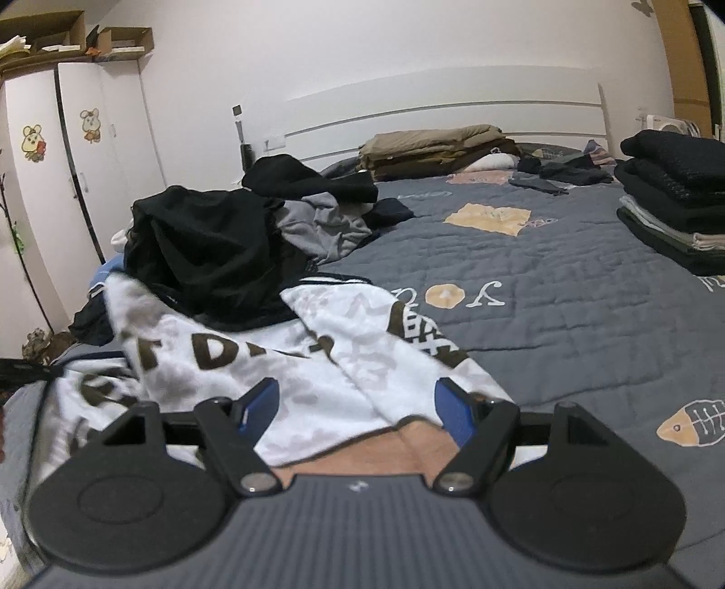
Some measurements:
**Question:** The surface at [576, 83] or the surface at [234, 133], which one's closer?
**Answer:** The surface at [576, 83].

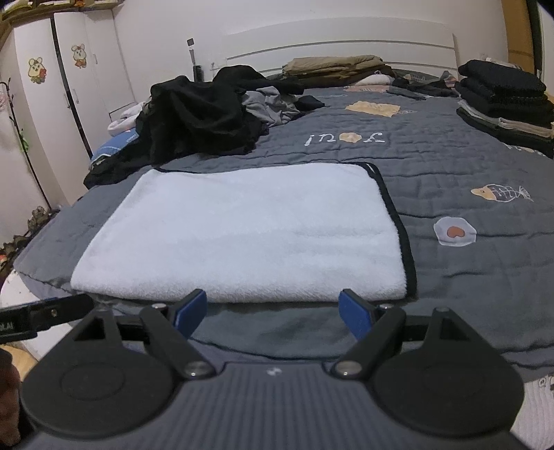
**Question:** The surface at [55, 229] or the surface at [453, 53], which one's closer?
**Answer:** The surface at [55, 229].

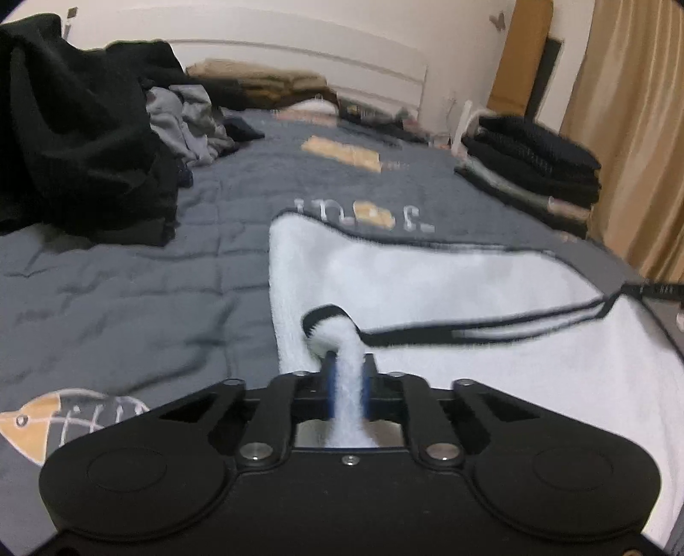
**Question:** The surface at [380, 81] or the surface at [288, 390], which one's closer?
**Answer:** The surface at [288, 390].

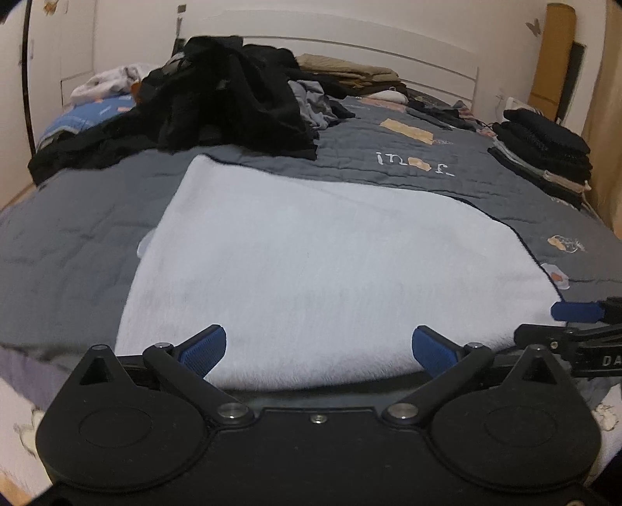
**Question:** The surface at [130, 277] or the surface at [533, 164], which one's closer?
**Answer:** The surface at [130, 277].

